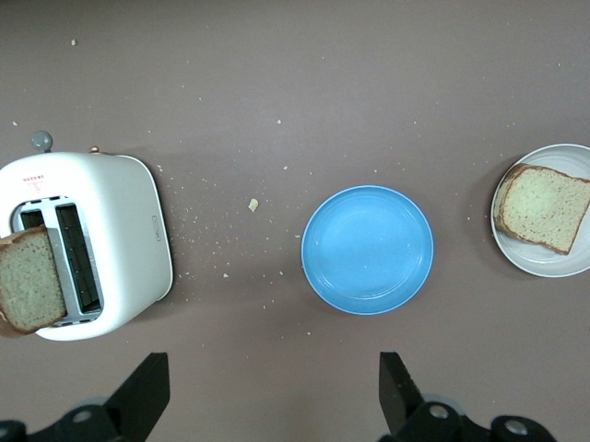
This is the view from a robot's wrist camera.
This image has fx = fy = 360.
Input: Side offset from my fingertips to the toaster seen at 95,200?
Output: 21.8 cm to the left to line up with the toaster seen at 95,200.
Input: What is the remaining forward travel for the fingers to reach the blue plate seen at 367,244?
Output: 39.0 cm forward.
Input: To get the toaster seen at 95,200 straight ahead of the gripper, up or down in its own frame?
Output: For pointing at the toaster seen at 95,200, the required vertical shift in the gripper's own frame is up.
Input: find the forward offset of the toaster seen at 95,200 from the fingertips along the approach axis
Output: 24.2 cm from the fingertips.
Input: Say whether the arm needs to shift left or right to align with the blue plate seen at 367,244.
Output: Right for the blue plate seen at 367,244.
